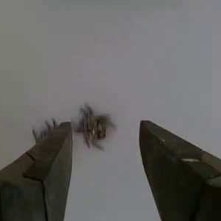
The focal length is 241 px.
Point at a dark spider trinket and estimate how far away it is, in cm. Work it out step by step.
Pixel: (94, 127)
Opposite edges: (85, 142), (99, 115)
Size in the image = √((99 − 85)² + (142 − 115)²) = 30 px
True size ≈ 2.3 cm
Depth = focal length × true size / size in the image = 241 × 2.3 / 30 = 18.5 cm
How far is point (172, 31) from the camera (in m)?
0.19
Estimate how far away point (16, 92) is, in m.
0.18
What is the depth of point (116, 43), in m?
0.19
